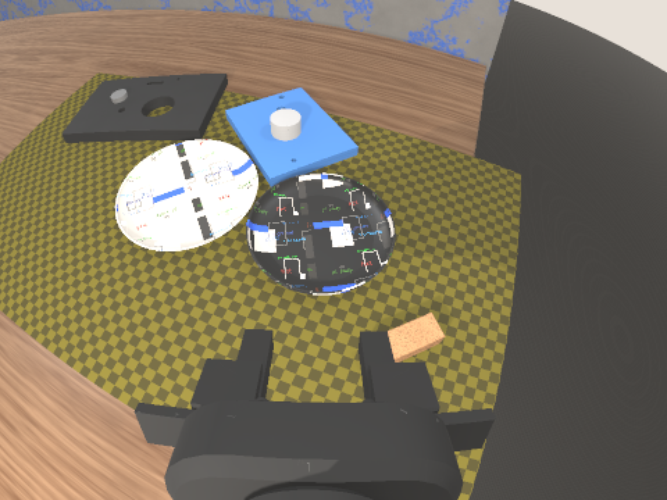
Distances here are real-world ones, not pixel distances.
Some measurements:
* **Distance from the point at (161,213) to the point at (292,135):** 6.5 inches
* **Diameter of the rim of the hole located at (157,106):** 1.9 inches
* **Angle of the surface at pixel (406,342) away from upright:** 90 degrees
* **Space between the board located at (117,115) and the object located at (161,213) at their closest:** 0.4 inches
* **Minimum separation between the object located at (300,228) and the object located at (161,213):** 0.2 inches
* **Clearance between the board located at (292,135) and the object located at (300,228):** 0.5 inches
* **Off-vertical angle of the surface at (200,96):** 90 degrees
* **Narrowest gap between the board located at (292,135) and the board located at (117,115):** 0.8 inches
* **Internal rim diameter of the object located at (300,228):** 5.3 inches
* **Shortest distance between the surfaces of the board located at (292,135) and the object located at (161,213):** 0.2 inches
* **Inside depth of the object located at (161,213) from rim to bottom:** 0.3 inches
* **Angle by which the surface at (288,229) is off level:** 0 degrees
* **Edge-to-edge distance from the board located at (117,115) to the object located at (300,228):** 5.2 inches
